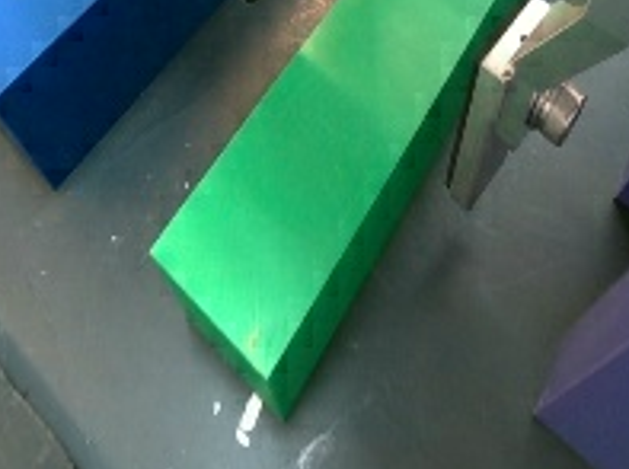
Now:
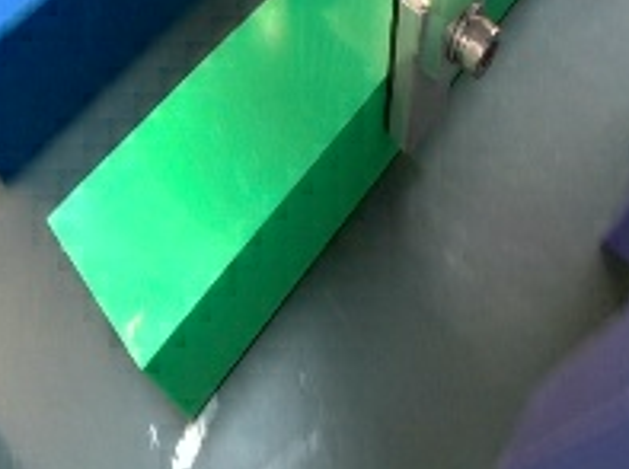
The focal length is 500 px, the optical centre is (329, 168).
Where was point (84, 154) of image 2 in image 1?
[127, 154]
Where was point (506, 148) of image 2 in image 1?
hidden
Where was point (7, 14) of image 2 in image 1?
[59, 24]
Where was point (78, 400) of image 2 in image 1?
[143, 381]
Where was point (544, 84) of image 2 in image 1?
hidden
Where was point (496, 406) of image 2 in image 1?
[530, 354]
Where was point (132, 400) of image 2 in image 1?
[194, 377]
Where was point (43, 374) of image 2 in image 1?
[107, 360]
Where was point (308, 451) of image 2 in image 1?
[362, 408]
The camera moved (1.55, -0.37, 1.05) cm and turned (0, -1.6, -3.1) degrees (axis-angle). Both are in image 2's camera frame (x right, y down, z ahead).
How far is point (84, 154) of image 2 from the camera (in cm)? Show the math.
In image 1: (127, 154)
Lens distortion: small
Without the rotation = (127, 154) rotated by (0, 1.6, 3.1) degrees = (144, 144)
Shift in x = 144 − 84 = 60 px
Pixels from centre = 144 − 329 = -185 px
Depth = (focal length × move right − pixels from centre × move ahead) / shift = (500 × 1.55 − (-185) × 1.05) / 60 = (775 − (-194.25)) / 60 = 969.25 / 60 = 16.2 cm
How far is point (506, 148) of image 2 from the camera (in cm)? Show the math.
In image 1: hidden, so can't triangulate
Estimated depth ≈ 16.1 cm
